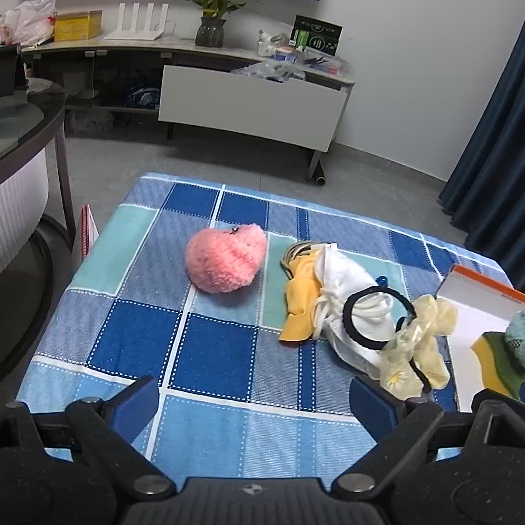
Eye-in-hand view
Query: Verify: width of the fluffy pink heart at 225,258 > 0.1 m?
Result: No
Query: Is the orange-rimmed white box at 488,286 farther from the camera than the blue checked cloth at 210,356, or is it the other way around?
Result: The orange-rimmed white box
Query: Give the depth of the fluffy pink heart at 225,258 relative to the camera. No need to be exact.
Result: 27 cm
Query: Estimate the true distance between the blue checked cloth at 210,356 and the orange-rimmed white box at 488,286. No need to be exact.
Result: 33 cm
